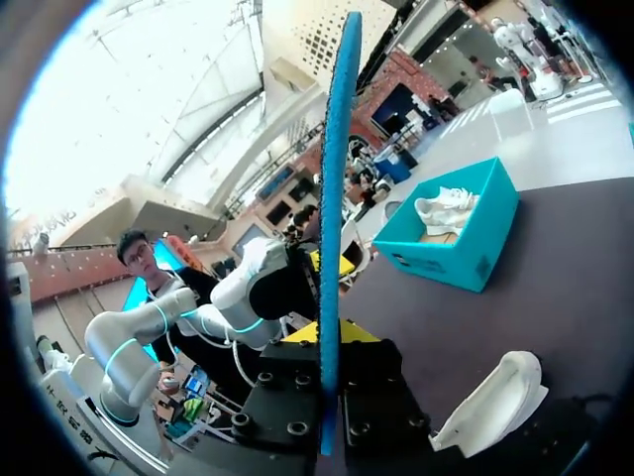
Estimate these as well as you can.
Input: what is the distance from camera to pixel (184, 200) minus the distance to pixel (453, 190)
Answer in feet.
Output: 18.7 feet
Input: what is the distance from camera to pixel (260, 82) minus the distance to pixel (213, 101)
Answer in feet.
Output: 3.3 feet
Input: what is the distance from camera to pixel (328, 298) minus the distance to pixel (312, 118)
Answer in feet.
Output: -22.3 feet
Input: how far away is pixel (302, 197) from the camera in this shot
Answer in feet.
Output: 23.4 feet
